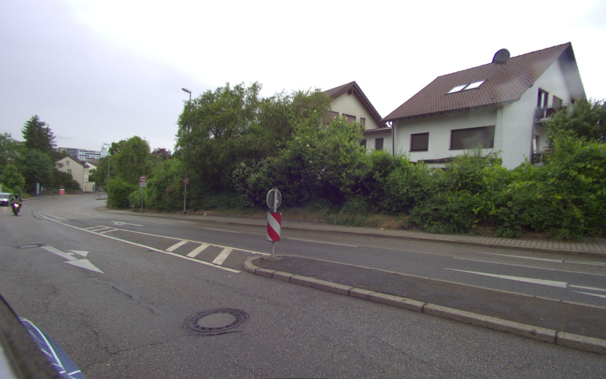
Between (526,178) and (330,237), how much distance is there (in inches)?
316

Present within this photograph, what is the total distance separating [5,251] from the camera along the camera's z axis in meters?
9.01

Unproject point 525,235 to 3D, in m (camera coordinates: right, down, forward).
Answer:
(8.12, 1.63, 11.25)

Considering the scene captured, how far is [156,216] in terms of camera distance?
30.4 meters

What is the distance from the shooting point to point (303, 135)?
1879cm

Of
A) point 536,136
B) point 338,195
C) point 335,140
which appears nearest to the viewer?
point 335,140

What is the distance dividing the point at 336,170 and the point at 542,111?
49.4ft

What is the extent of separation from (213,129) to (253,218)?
732 cm

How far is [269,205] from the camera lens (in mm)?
19907

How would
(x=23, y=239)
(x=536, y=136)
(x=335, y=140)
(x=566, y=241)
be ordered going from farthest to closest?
1. (x=536, y=136)
2. (x=335, y=140)
3. (x=23, y=239)
4. (x=566, y=241)

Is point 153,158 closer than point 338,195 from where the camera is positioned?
No

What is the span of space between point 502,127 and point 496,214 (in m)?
9.87

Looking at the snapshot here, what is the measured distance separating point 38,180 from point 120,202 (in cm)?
5470

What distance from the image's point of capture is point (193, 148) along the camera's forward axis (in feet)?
77.3

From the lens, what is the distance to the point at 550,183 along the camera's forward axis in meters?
11.2

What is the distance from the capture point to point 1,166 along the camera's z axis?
76058mm

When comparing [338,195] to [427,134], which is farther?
[427,134]

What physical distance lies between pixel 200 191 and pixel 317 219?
1280 centimetres

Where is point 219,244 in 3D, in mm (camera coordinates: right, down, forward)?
(-2621, 1834, 10523)

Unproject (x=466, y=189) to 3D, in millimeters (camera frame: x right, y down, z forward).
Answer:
(6934, 39, 12993)

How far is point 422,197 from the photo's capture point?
14406mm

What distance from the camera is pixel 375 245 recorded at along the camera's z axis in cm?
1050

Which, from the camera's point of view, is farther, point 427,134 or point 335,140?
point 427,134
